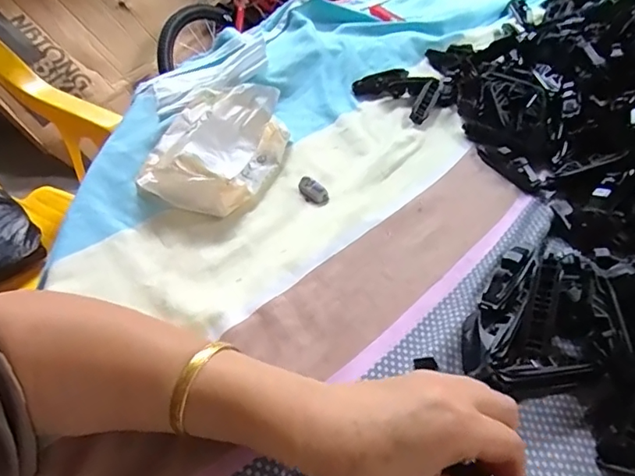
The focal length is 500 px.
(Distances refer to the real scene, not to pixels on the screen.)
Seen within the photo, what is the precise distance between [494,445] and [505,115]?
39.3cm

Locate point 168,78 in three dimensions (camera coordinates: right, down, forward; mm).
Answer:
(-180, -193, 605)

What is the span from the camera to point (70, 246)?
1.363 feet

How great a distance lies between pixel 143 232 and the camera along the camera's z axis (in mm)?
429

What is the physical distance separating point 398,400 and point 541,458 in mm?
116

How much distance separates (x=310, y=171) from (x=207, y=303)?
17.7cm

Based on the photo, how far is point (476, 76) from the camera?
57.7 cm

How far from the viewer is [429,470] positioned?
0.24 m

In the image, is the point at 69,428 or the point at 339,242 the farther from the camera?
the point at 339,242

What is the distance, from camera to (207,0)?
210.6cm

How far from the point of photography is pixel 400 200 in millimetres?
458

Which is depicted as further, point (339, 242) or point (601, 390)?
point (339, 242)

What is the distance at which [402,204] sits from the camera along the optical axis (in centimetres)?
45.8

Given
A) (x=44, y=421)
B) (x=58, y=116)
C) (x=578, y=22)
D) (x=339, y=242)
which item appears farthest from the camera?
(x=58, y=116)

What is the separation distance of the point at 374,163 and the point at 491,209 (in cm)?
11.8

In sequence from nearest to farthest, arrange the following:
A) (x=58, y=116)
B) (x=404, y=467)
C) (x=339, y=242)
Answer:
1. (x=404, y=467)
2. (x=339, y=242)
3. (x=58, y=116)

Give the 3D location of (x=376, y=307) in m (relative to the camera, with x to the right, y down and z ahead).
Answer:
(0.044, 0.052, 0.374)

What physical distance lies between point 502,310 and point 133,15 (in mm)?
2089

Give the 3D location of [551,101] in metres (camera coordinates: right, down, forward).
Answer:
(0.243, -0.143, 0.522)

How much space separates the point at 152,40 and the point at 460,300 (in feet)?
7.11

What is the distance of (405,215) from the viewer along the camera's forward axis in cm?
44.7

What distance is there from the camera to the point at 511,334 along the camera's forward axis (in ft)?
1.10

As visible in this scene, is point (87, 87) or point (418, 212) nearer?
point (418, 212)
